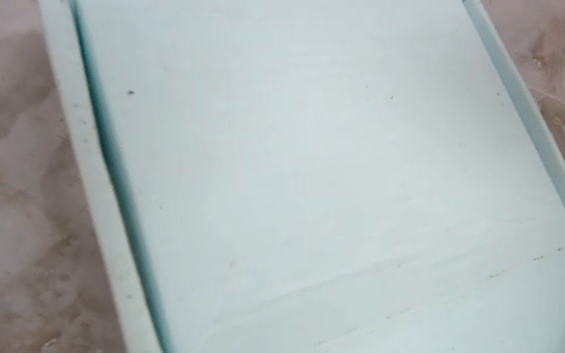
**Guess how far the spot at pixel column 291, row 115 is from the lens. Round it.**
It's about 13 centimeters away.

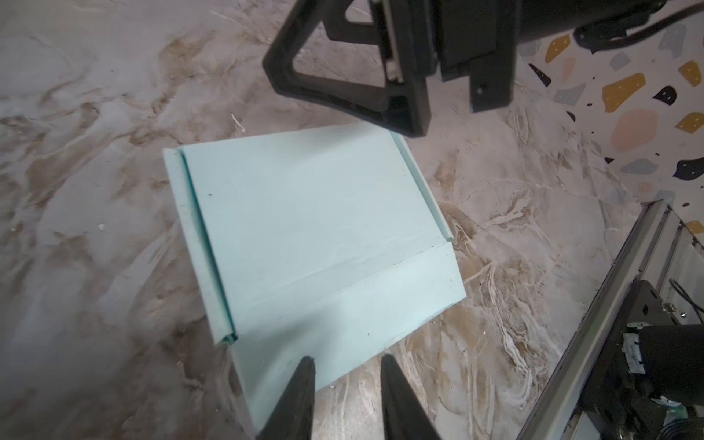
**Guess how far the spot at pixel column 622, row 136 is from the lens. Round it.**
It's about 42 centimeters away.

